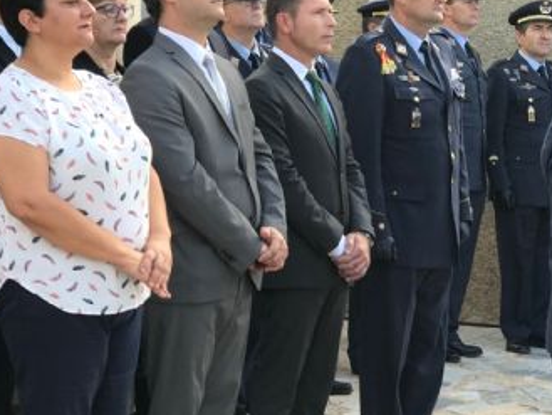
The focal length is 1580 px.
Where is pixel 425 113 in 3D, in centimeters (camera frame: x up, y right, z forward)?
(36, 58, 609)

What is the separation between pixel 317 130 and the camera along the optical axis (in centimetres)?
559

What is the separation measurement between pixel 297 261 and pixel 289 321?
0.70ft

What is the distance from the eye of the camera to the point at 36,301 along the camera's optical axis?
4163mm

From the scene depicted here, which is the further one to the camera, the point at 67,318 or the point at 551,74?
the point at 551,74

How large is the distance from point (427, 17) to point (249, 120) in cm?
124

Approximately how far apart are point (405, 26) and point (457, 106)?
38 centimetres

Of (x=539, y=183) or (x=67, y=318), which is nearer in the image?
(x=67, y=318)

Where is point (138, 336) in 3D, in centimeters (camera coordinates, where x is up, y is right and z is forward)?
(-36, -39, 443)

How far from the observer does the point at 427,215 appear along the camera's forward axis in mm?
6071

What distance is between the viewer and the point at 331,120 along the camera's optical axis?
569 cm

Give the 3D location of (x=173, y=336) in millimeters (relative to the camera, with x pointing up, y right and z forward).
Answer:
(-402, -318, 4913)

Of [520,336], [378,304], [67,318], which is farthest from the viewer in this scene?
[520,336]

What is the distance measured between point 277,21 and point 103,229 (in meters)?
1.64

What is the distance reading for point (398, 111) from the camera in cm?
606

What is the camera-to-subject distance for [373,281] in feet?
20.1

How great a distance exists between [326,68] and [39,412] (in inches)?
160

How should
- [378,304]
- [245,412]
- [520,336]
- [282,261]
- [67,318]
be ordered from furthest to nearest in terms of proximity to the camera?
[520,336] → [245,412] → [378,304] → [282,261] → [67,318]

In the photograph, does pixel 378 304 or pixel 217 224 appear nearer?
pixel 217 224

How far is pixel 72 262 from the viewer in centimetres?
419

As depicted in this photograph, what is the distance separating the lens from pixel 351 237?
18.3 feet

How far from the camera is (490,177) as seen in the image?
949 centimetres

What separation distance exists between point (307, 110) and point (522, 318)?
4175mm
